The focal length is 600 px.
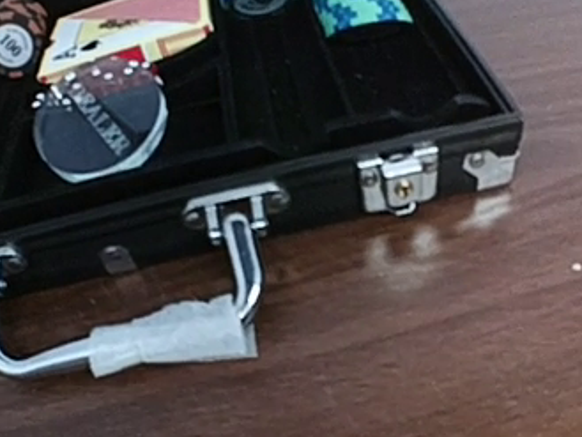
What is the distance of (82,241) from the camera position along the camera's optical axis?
19.6 cm

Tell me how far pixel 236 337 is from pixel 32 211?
8.6cm

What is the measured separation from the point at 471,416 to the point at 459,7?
228mm

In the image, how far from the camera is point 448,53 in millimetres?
228

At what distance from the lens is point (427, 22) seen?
0.246 meters

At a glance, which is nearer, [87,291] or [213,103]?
[87,291]

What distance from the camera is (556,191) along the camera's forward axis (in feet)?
0.675

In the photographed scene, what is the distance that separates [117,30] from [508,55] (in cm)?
19.5

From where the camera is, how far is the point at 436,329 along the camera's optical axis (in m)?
0.178

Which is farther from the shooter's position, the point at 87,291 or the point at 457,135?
the point at 87,291

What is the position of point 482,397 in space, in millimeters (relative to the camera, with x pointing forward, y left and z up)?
(160, -55, -51)

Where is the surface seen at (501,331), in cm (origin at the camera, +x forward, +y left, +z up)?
(17.3, -6.5, -3.5)

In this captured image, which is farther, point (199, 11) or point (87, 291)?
point (199, 11)

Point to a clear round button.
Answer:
(99, 122)

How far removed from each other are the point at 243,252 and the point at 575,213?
119mm

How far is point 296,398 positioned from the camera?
0.170 metres

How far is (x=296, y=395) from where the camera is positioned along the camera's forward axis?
0.561 feet

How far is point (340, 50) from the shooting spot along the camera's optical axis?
24.7 cm

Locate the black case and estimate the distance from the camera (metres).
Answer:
[299,186], 0.193 metres
